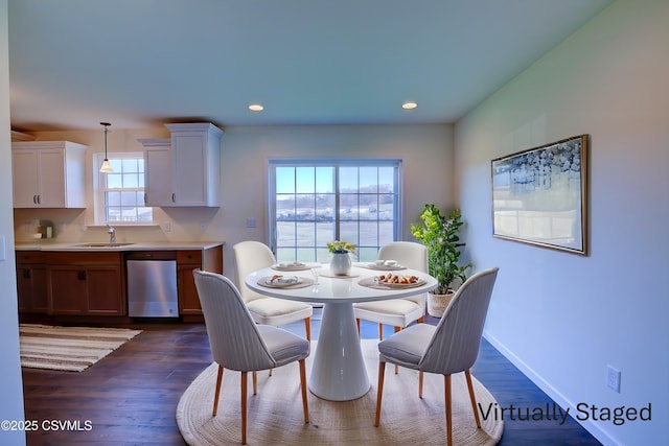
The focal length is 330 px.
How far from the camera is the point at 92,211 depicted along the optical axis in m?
4.13

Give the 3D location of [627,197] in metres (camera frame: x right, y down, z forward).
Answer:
(1.42, -0.12, 1.59)

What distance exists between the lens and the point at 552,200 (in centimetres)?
210

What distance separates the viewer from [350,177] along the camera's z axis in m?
4.11

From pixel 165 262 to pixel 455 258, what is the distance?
3.13m

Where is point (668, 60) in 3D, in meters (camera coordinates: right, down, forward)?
(1.41, -0.69, 1.38)

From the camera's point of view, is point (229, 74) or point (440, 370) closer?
point (440, 370)

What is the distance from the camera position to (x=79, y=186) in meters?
4.05

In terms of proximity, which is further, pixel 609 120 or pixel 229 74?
pixel 229 74

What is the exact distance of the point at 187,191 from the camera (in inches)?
147

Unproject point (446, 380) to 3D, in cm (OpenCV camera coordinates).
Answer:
(58, 81, 169)

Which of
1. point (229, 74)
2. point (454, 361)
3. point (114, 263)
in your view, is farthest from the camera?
point (114, 263)

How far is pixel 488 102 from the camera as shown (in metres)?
3.02

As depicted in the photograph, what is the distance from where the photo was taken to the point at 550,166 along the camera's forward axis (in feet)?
6.94

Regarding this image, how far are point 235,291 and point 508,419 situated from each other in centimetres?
174

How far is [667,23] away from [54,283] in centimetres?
517

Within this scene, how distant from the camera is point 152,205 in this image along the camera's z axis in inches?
151

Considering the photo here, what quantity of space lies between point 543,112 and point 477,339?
1.59 metres

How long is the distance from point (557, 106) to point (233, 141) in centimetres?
331

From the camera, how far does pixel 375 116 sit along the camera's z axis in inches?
142

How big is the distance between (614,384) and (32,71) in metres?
4.17

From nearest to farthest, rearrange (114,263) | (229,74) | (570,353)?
(570,353)
(229,74)
(114,263)

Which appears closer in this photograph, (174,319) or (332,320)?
(332,320)
